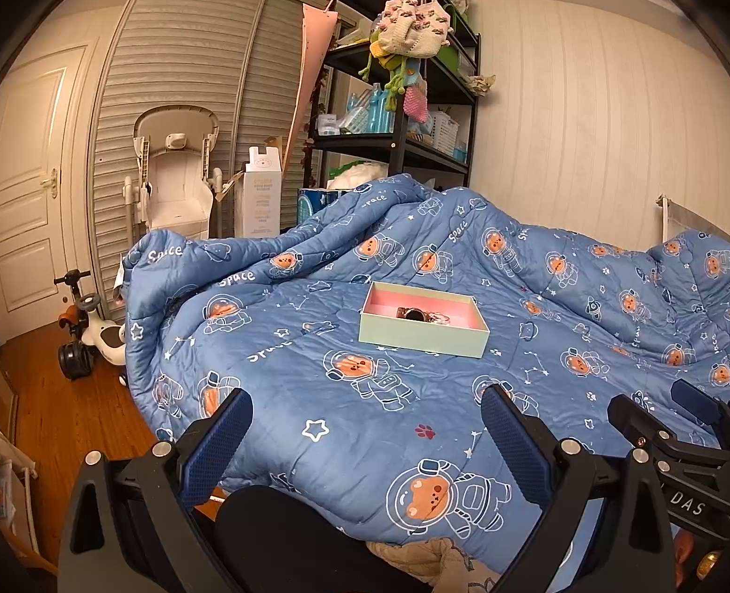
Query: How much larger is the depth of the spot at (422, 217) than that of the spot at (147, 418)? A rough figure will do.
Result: 33 cm more distance.
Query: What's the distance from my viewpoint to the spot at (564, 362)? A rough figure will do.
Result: Roughly 42 cm from the viewpoint.
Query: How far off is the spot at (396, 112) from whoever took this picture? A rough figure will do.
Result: About 87 cm from the camera.
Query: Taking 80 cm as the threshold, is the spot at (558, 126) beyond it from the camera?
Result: Yes
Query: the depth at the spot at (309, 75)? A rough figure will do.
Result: It's about 87 cm away.
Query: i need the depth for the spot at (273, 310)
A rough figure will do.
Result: It's about 48 cm away.
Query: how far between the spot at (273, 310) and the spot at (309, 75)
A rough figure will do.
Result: Close to 98 cm.
